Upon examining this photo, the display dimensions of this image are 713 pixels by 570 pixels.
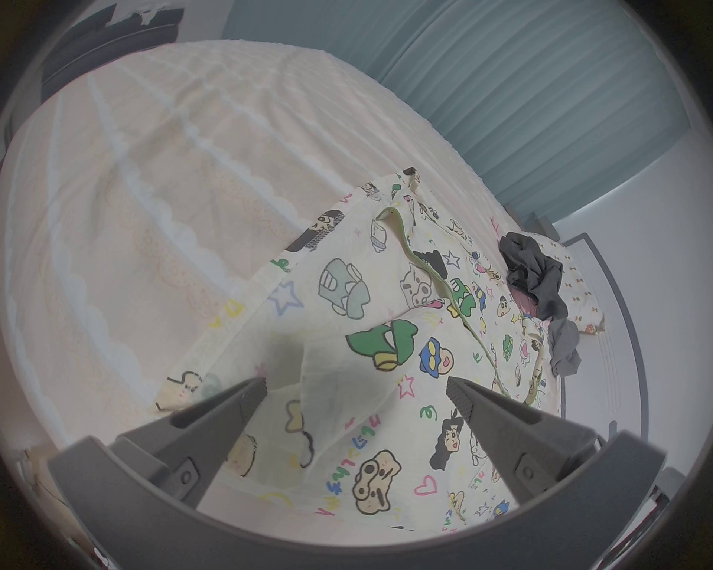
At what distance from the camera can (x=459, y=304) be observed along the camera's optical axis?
0.211 meters

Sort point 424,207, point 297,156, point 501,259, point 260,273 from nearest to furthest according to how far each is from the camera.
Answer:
point 260,273
point 297,156
point 424,207
point 501,259

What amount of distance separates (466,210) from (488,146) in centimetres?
112.9

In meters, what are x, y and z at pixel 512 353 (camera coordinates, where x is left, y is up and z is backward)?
(-0.292, -0.128, -0.284)

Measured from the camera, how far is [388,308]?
0.163 metres

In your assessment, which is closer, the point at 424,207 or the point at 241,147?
the point at 241,147

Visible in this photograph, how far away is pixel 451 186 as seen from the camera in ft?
1.437

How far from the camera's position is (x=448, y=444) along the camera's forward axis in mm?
141

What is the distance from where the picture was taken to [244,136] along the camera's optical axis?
15.2 centimetres

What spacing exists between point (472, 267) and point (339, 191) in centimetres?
23.5

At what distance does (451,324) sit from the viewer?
19.3cm

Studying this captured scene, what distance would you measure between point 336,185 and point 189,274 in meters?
0.161

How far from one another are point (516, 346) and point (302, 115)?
544mm

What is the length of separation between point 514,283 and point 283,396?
21.46 inches

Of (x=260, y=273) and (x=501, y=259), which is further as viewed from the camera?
(x=501, y=259)

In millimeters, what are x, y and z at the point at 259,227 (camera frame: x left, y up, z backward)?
(71, 42, -130)

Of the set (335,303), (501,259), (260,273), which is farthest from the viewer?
(501,259)

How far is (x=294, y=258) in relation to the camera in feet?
0.433

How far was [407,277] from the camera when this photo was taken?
190mm

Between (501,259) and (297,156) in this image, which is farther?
(501,259)

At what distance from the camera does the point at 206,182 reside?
11.7 cm

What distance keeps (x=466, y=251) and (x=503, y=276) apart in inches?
8.48

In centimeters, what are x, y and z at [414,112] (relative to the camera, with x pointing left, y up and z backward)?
(-30.3, 87.5, -75.2)
